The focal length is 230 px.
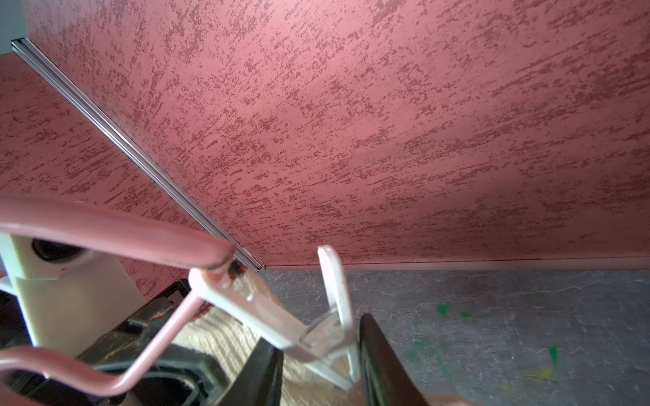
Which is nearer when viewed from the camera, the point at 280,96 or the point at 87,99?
the point at 280,96

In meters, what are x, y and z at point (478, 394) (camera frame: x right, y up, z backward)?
(0.233, -0.270, -0.336)

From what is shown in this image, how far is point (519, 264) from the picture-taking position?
1.381 feet

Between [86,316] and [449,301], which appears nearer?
[86,316]

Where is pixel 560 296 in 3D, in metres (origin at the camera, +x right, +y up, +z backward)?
(0.379, -0.144, -0.359)

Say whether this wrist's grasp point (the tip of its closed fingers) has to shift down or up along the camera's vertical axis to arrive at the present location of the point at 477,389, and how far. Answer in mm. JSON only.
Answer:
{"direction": "down", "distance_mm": 216}

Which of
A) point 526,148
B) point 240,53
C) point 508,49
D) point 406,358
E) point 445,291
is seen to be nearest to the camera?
point 508,49

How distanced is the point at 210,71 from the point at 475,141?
469 mm

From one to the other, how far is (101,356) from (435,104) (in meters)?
0.393

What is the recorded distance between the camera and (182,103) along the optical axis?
0.516 metres

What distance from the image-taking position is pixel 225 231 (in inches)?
35.86

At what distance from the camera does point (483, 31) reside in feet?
0.838

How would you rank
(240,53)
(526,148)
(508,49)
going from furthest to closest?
(240,53), (526,148), (508,49)

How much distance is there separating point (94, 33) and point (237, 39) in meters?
0.380

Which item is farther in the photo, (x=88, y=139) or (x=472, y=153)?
(x=88, y=139)

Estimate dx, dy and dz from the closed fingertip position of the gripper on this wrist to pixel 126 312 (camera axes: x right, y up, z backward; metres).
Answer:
(-0.130, -0.020, -0.056)

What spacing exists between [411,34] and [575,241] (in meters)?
0.407

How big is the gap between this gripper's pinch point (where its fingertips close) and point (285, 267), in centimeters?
80.1

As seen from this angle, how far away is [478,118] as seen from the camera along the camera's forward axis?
1.020 ft

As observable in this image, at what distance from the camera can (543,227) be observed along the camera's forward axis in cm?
37.4

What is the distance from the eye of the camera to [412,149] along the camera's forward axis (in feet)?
1.231

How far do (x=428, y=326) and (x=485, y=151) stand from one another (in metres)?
0.314

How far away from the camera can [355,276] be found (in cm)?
63.4

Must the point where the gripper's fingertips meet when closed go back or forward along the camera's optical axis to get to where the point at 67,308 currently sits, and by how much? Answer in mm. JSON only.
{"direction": "forward", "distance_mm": 29}

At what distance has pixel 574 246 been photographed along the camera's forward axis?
14.85 inches

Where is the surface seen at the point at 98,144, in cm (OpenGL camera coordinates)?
(-68.3, 15.5, -69.6)

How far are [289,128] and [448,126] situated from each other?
27.4 centimetres
